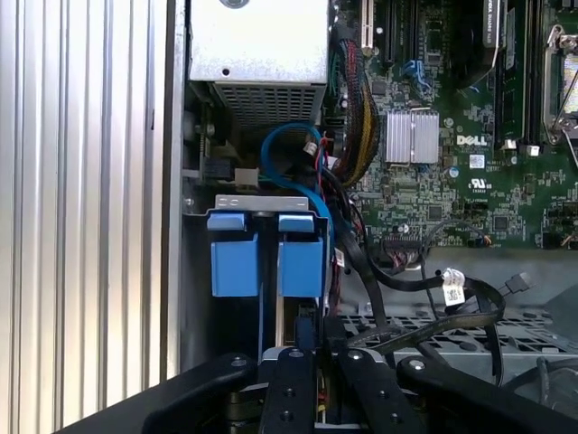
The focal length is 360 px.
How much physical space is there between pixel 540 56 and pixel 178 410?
0.36 meters

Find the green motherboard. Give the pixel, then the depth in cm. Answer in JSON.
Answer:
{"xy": [452, 126], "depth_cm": 30.4}

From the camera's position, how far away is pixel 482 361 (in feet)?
0.75

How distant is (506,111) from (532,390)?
0.21 meters

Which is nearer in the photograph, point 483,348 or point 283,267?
point 283,267

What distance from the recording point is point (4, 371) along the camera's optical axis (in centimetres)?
33.2

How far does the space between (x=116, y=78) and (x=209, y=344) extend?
0.850 feet

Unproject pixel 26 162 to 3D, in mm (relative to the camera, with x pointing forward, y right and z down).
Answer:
(329, -246, -55)

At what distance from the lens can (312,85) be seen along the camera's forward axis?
0.530 feet

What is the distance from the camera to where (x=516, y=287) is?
29.8cm

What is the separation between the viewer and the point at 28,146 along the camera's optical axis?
0.33 metres

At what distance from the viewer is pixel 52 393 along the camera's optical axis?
333 millimetres

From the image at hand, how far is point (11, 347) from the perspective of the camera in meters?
0.33

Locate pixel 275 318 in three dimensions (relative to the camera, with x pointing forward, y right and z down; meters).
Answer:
(0.184, -0.007, 0.050)

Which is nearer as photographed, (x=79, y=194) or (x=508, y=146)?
(x=508, y=146)

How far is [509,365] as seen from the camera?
224 millimetres

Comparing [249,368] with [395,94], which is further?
[395,94]

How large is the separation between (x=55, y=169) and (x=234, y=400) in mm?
321
